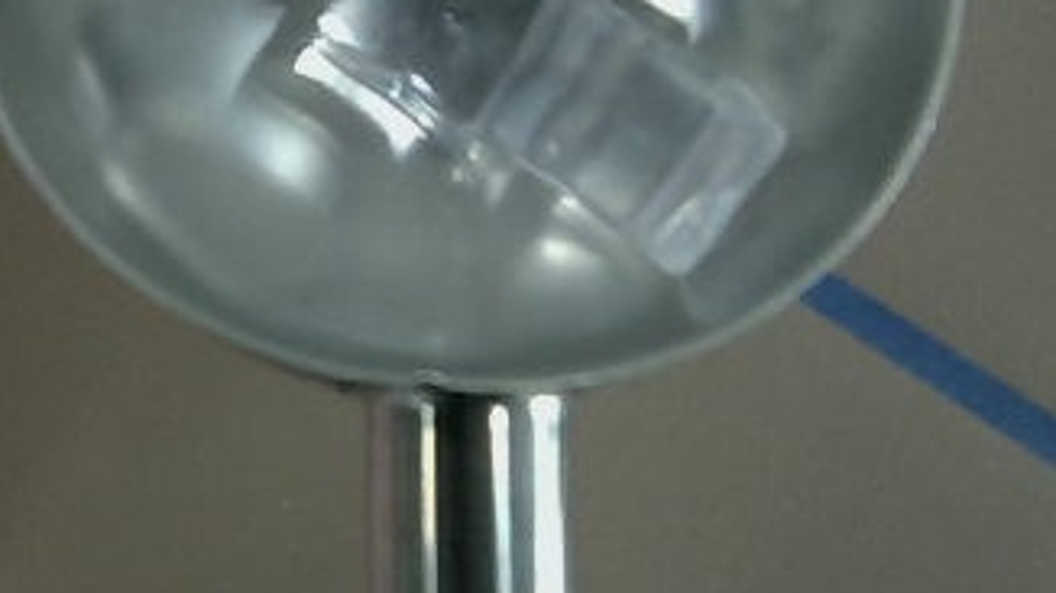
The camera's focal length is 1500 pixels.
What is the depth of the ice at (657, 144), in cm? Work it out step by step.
Actual size ≈ 3.1 cm
Endpoints: (521, 46), (739, 203)
Size in the image = √((739 - 521)² + (203 - 46)²) = 269 px
Depth = focal length · actual size / size in the image = 1500 · 3.1 / 269 = 17.3 cm
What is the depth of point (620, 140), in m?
0.167
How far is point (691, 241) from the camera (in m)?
0.164
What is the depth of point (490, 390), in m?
0.127
